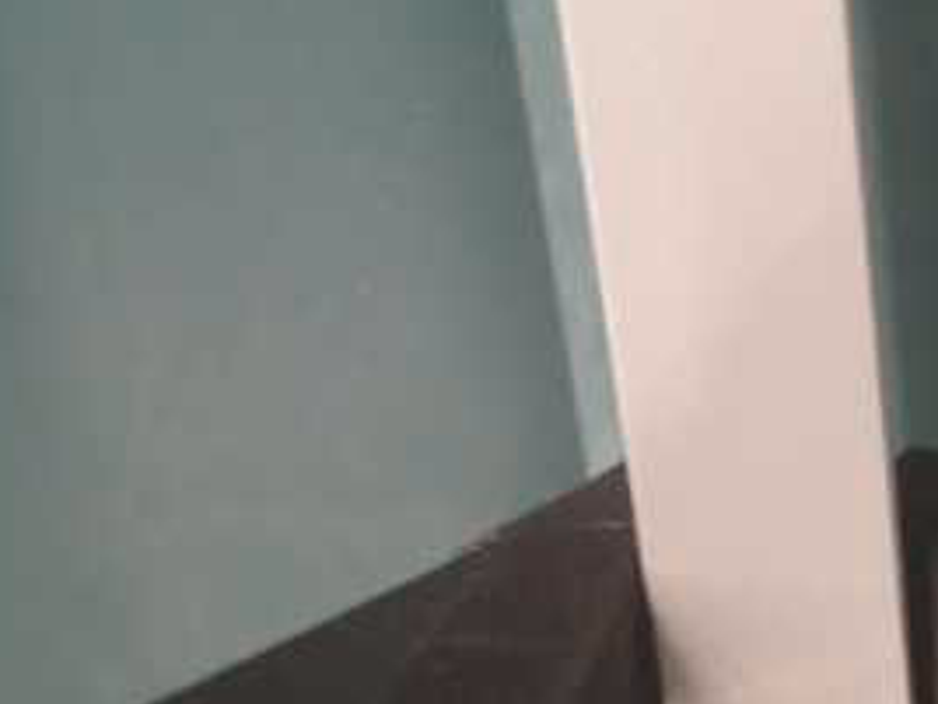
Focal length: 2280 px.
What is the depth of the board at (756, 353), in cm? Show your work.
Real span ≈ 1.4 cm
Edges: (613, 366), (878, 342)
Apparent span = √((878 - 613)² + (366 - 342)²) = 266 px
Distance = focal length × real span / apparent span = 2280 × 1.4 / 266 = 12.0 cm
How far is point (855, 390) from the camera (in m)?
0.124
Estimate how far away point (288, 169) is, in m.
0.214
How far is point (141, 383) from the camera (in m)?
0.225
